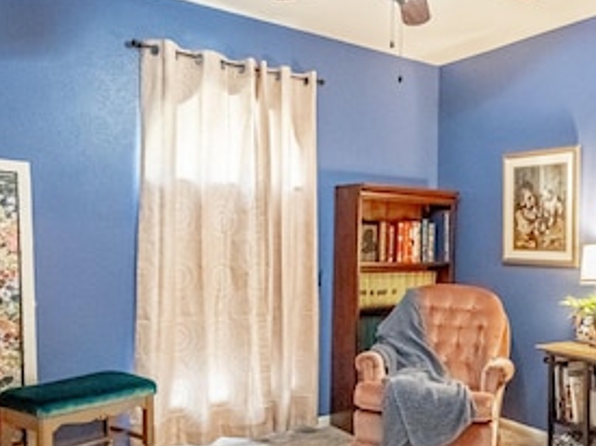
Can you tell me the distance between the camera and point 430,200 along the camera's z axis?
4389 mm

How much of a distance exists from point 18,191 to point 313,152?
159 cm

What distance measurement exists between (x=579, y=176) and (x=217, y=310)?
2.24 m

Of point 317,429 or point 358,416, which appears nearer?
point 358,416

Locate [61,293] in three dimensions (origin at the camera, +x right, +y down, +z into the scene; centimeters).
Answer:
(-114, 36, 358)

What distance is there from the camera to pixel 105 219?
12.1ft

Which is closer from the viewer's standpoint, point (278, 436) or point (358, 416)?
point (358, 416)

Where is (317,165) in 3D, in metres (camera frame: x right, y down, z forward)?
(0.15, -0.37, 4.28)

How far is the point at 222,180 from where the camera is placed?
390cm

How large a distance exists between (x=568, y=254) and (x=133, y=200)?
2.47m

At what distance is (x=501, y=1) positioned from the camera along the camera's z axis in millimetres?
3453

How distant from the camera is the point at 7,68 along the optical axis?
11.4 ft

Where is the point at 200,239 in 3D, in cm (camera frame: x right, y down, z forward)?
(-51, 10, 382)

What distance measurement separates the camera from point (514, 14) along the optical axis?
366 cm

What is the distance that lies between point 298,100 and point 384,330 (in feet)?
4.98

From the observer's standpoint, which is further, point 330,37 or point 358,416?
point 330,37

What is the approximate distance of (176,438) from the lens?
146 inches

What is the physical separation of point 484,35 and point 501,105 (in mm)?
461

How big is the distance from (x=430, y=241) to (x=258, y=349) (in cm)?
139

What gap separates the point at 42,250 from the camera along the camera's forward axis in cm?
355

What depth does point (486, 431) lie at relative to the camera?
312 centimetres
